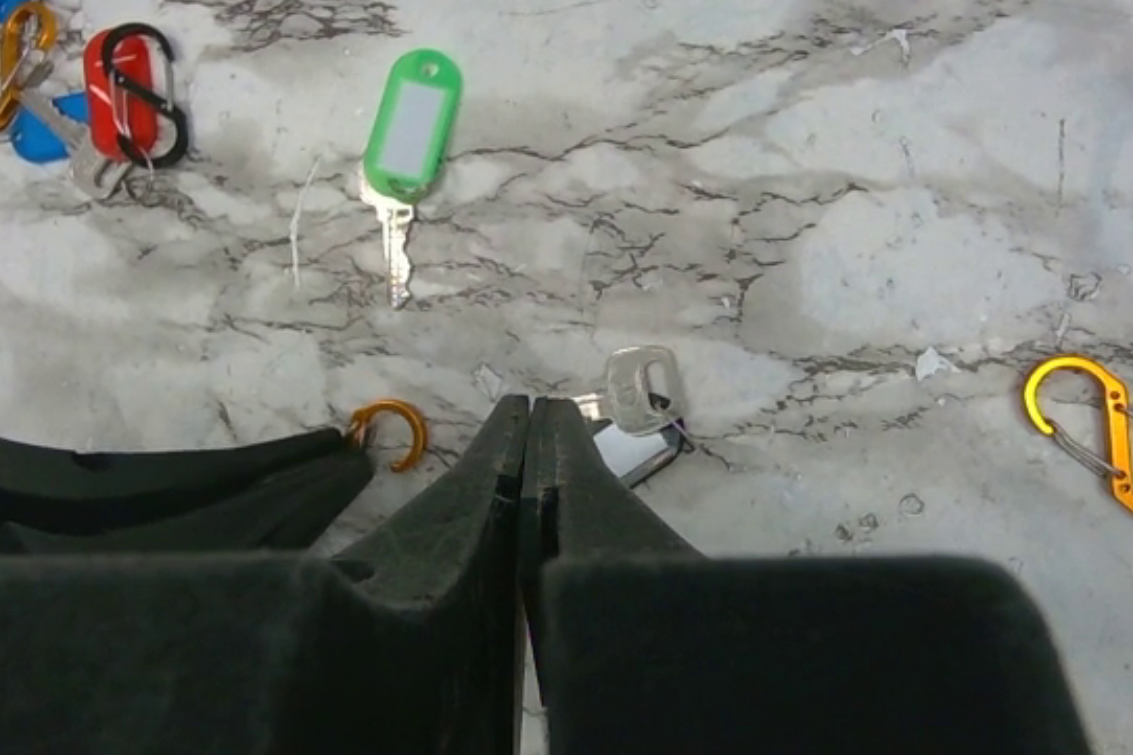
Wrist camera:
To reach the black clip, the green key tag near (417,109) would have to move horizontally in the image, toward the left.
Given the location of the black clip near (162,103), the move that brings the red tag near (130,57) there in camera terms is 15 mm right, 18 mm down and 8 mm back.
